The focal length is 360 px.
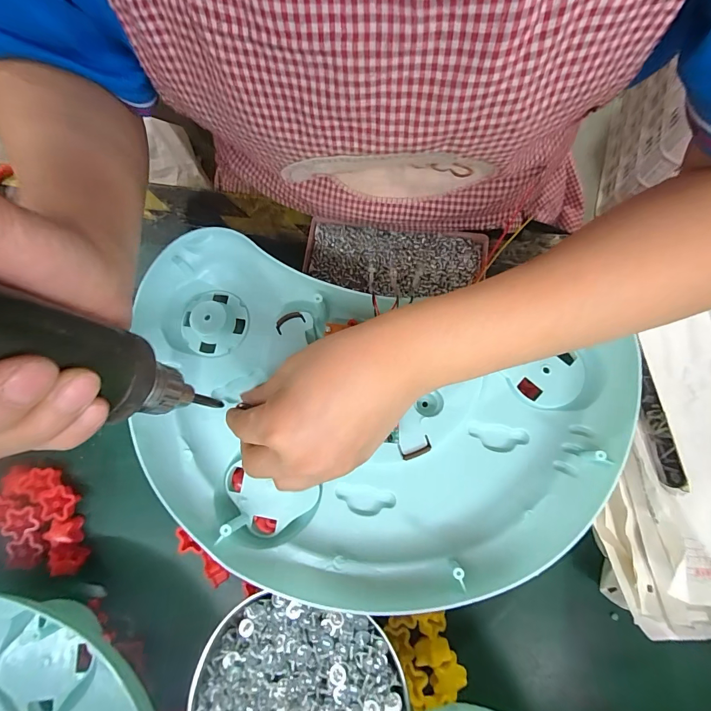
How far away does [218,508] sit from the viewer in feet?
0.800

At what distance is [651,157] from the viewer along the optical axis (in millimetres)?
867

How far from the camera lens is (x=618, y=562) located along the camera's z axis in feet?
0.809

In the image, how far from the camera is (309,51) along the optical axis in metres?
0.147

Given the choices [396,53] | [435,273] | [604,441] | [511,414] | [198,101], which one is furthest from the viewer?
[435,273]

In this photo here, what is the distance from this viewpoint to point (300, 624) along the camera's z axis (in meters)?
0.238

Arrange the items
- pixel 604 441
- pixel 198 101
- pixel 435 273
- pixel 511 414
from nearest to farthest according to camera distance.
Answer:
pixel 198 101 < pixel 604 441 < pixel 511 414 < pixel 435 273

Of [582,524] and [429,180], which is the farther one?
[429,180]

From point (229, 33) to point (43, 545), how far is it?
14.28 inches

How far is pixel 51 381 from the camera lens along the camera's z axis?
0.388ft

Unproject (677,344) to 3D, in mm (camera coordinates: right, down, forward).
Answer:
(263, -9, 297)

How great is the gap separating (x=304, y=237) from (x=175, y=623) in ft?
1.138

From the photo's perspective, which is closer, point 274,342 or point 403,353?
point 403,353

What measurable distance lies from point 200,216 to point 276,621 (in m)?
0.352

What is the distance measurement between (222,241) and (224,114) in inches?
3.83

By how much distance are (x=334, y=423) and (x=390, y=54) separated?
15.8 centimetres

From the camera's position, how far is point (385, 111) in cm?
16.3

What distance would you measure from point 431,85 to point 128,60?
186 millimetres

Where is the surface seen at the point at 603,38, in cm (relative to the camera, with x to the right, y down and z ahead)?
(9.3, -11.9, 13.7)

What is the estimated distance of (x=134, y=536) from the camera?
11.97 inches

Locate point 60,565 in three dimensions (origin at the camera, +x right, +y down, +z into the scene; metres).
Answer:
(-0.219, 0.156, 0.270)

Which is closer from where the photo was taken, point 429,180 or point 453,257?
point 429,180

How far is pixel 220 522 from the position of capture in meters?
0.240
